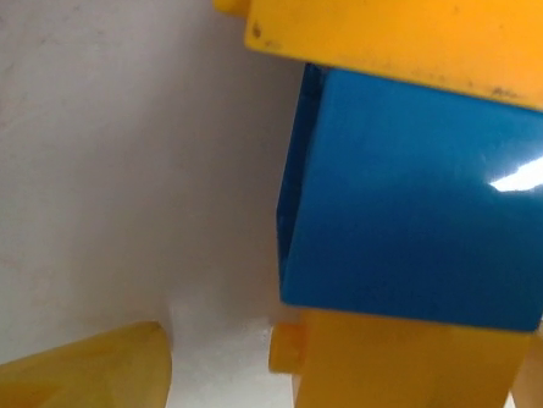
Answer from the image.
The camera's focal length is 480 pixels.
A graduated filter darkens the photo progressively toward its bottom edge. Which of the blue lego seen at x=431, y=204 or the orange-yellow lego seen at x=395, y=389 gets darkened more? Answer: the orange-yellow lego
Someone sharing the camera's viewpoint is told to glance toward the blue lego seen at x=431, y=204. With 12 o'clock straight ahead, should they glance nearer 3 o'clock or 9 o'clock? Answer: 3 o'clock
